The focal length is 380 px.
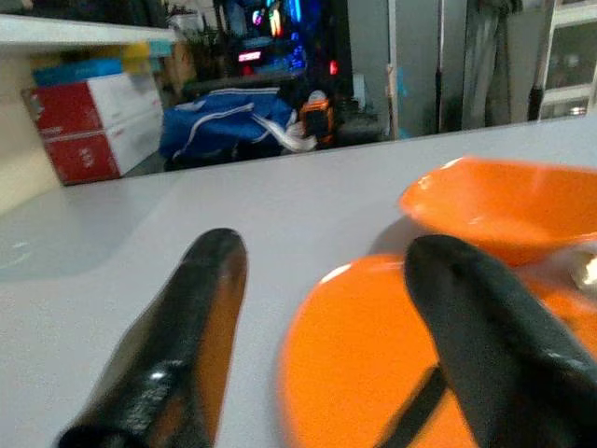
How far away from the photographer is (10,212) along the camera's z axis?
722 mm

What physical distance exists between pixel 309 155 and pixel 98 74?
49.5 centimetres

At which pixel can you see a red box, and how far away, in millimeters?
(89, 130), 809 millimeters

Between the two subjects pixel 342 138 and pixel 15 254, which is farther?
pixel 342 138

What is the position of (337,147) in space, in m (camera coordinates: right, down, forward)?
(0.080, -0.149, 0.785)

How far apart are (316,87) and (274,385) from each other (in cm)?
93.9

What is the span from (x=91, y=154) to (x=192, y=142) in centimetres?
21.9

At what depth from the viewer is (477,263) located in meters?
0.077

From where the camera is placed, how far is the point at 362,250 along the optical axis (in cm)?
39.9

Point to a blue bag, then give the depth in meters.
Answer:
[229,126], 0.830 meters

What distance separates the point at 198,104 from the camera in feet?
2.791

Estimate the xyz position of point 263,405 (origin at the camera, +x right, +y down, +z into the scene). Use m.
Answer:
(-0.022, 0.120, 0.243)

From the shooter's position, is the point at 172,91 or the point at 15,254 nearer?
the point at 15,254

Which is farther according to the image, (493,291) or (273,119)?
(273,119)

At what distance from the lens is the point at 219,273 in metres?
0.073

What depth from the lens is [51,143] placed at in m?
0.821

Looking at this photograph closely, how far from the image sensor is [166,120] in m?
0.860

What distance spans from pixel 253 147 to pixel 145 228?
39.0 centimetres

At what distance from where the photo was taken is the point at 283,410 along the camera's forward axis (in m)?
0.239
